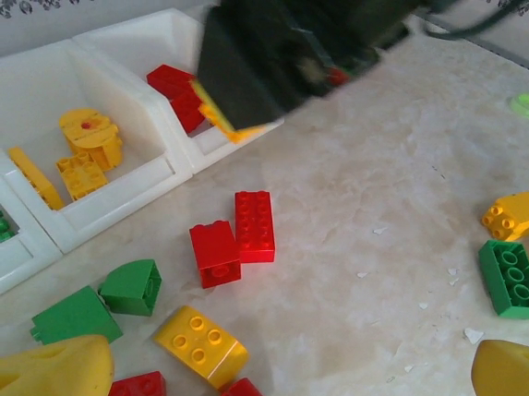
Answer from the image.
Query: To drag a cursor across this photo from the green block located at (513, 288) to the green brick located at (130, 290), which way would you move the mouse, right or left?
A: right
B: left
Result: B
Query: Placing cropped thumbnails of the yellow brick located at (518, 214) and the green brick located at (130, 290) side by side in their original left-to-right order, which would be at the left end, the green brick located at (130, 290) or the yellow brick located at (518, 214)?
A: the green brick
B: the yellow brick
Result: A
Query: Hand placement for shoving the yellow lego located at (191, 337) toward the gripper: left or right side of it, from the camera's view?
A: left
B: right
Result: A
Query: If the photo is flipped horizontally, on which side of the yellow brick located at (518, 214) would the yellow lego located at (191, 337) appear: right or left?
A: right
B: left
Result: A
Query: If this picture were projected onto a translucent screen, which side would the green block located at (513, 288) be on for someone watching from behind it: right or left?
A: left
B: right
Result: A
